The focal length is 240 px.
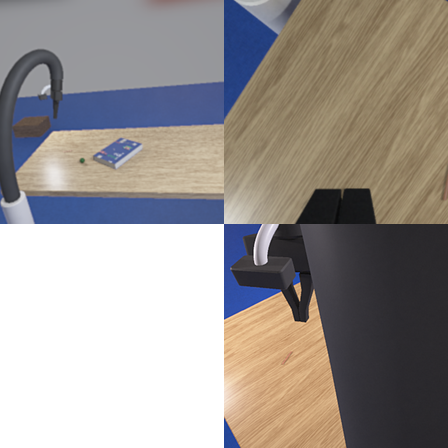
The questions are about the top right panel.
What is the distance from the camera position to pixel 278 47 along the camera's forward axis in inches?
14.14

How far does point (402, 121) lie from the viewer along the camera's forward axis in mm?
308

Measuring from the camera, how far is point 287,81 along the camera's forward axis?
0.352 metres

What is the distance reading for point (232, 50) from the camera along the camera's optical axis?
1.426 meters

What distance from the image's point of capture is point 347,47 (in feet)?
1.095

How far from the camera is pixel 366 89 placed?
323 mm

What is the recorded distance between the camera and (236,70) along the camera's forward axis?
141.2 centimetres

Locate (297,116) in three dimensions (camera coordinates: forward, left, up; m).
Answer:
(0.345, 0.053, -0.007)

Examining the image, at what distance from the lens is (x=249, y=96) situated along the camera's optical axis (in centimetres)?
36.5

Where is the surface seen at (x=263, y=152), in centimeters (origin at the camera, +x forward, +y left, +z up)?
(35.4, 9.9, -5.7)

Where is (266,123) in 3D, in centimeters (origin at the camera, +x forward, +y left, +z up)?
(35.6, 9.6, -1.5)

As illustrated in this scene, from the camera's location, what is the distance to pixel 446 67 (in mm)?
298
